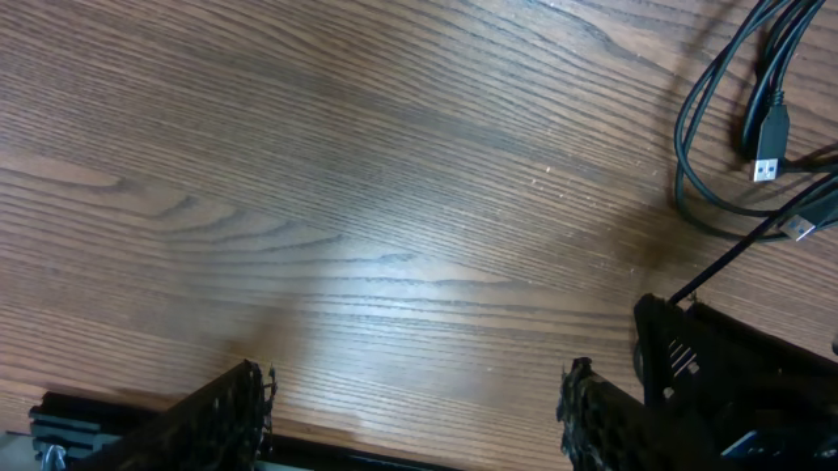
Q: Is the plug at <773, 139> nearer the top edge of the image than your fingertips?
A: yes
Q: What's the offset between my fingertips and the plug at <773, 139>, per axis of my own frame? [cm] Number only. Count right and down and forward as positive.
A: [+19, -2, +16]
